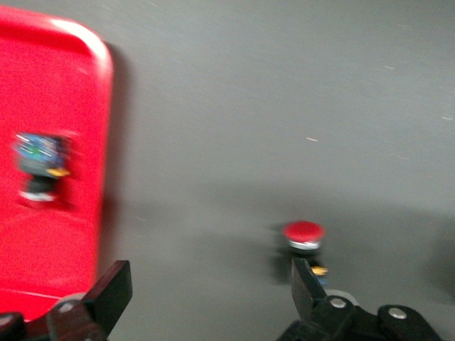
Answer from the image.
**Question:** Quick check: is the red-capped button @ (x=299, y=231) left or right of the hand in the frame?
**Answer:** Right

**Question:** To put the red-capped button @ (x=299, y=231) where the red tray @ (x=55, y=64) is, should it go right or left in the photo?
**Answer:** Left

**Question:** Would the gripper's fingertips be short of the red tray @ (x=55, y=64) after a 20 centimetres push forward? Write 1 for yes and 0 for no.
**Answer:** 0

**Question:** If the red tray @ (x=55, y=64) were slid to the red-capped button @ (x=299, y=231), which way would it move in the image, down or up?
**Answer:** Down

